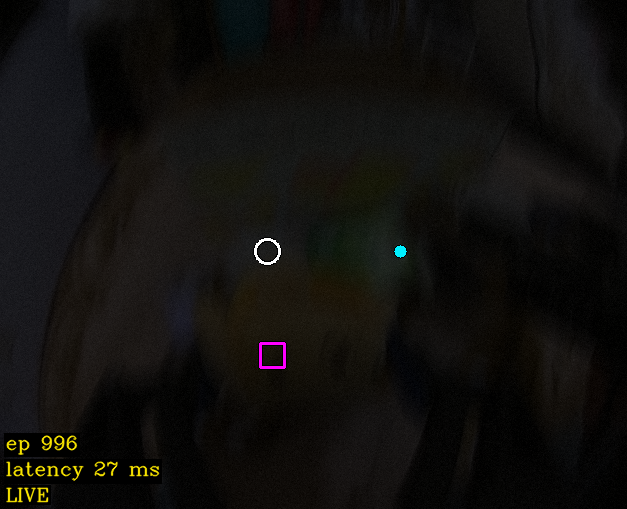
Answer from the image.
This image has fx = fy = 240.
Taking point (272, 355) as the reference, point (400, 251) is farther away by 9.0 cm.
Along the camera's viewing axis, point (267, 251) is 14.7 cm out.
